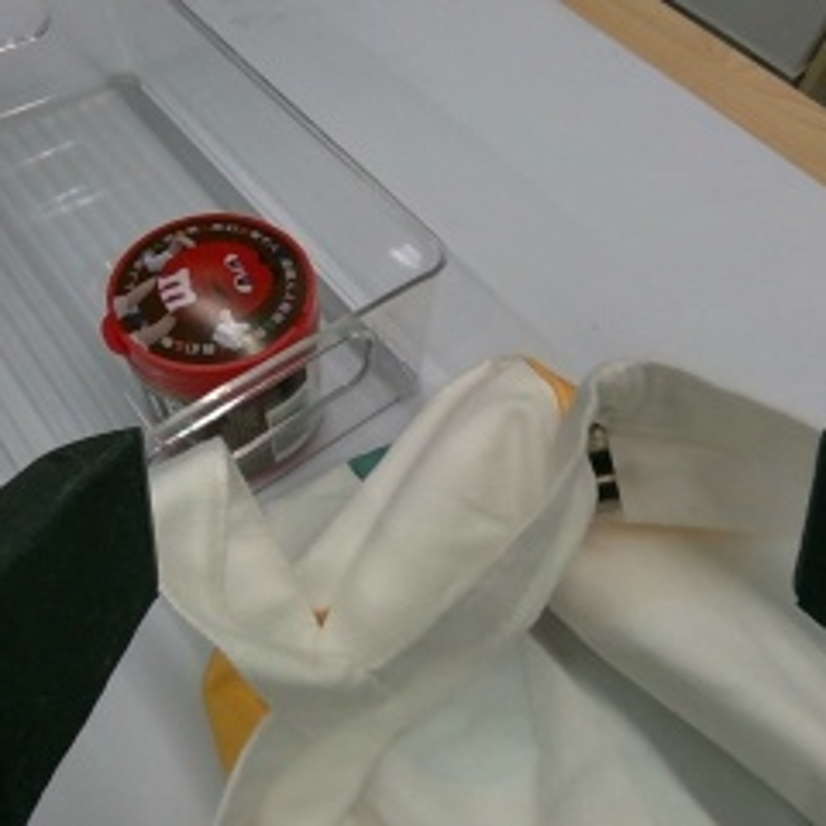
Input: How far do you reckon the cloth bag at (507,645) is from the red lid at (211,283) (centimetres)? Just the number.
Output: 14.0
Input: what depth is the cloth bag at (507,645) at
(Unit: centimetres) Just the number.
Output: 21.6
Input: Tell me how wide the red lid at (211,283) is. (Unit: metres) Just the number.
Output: 0.066
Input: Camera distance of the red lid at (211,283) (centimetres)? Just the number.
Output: 23.0
